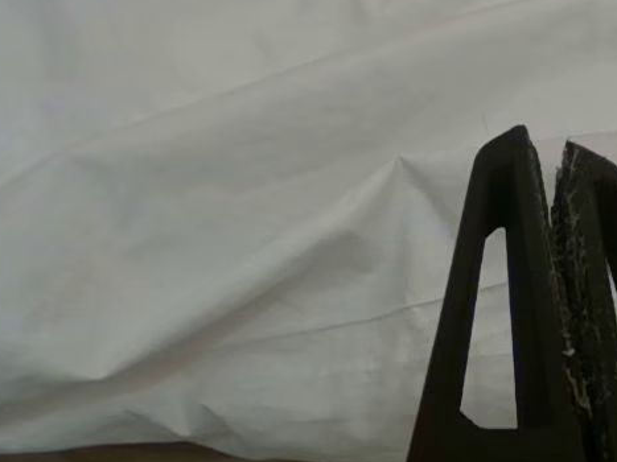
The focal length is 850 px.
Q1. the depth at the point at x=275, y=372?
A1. Approx. 12.6 inches.

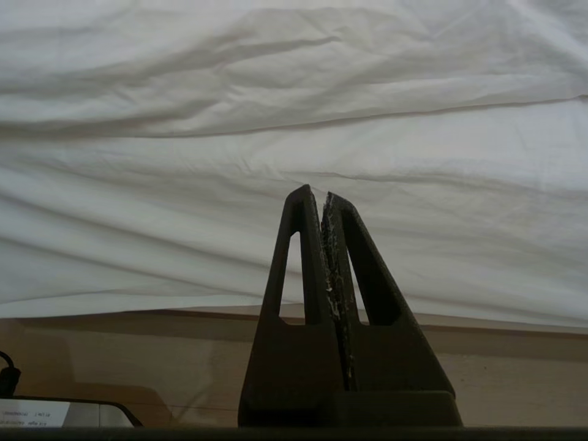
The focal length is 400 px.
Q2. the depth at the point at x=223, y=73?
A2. Approx. 11.9 inches.

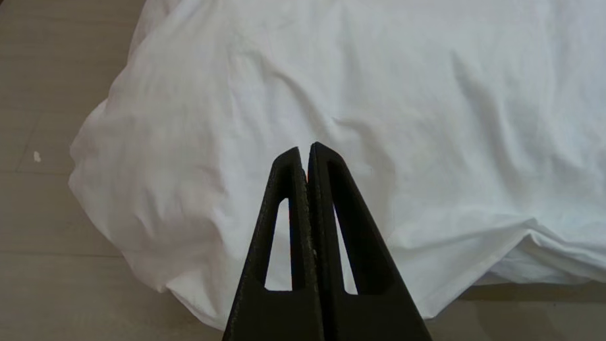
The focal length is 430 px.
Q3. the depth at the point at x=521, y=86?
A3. Approx. 15.8 inches.

